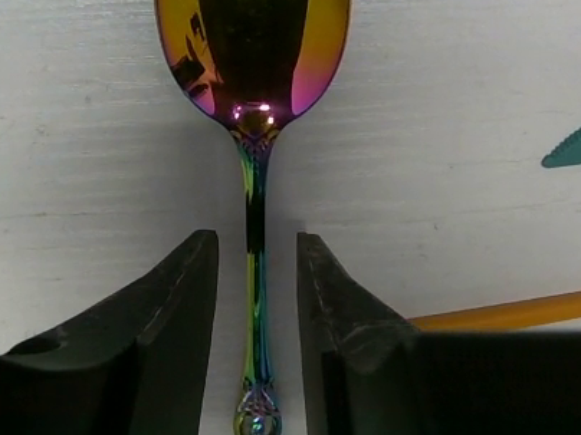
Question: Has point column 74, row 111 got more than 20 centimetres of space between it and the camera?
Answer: Nope

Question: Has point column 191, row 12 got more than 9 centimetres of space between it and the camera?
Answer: Yep

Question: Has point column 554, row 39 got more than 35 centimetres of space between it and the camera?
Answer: Nope

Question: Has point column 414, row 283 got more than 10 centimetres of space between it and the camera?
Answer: Yep

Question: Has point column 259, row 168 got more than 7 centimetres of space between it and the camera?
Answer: Yep

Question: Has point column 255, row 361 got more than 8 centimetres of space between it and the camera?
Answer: Yep

